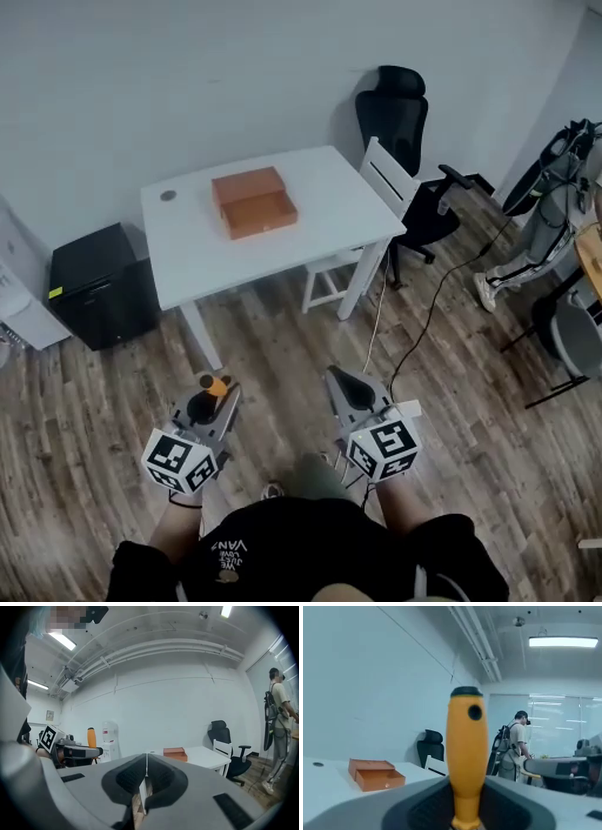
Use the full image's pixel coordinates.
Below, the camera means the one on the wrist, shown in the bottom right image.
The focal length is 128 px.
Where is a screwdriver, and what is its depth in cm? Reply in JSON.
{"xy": [466, 758], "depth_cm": 8.3}
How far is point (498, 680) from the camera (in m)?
3.13
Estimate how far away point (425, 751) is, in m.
1.50
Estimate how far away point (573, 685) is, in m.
2.43
